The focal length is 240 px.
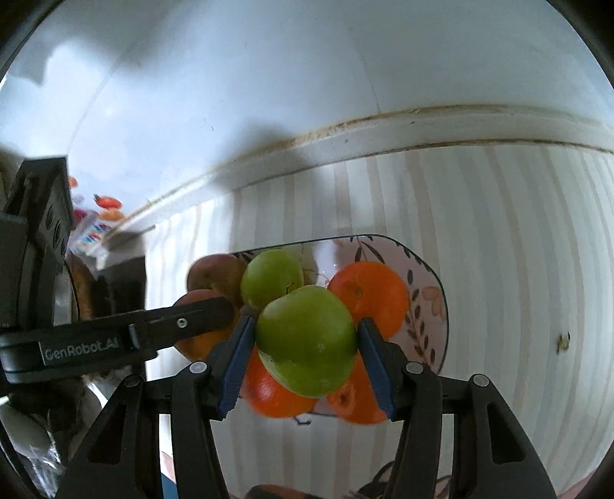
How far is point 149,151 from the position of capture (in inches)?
8.59

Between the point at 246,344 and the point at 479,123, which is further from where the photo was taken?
the point at 479,123

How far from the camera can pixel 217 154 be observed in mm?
251

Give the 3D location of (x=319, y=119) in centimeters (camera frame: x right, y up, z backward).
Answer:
(1.4, 13.9, -20.6)

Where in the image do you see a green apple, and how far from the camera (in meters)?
(307, 342), 0.097 meters

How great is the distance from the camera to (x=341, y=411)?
14.5 cm

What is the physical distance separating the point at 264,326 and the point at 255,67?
0.188 meters

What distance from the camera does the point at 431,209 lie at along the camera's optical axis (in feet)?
0.662

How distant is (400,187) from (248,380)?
0.224 metres

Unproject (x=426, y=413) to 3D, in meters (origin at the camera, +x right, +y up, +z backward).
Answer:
(0.033, -0.042, -0.049)

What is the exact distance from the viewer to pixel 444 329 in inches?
6.04

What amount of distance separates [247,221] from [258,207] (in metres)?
0.023

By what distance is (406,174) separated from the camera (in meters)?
0.218

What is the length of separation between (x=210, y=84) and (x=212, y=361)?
0.674 ft

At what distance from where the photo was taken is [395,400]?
2.37 inches

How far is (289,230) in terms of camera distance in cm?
26.3

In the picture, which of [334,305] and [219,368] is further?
[334,305]

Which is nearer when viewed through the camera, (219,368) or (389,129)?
(219,368)
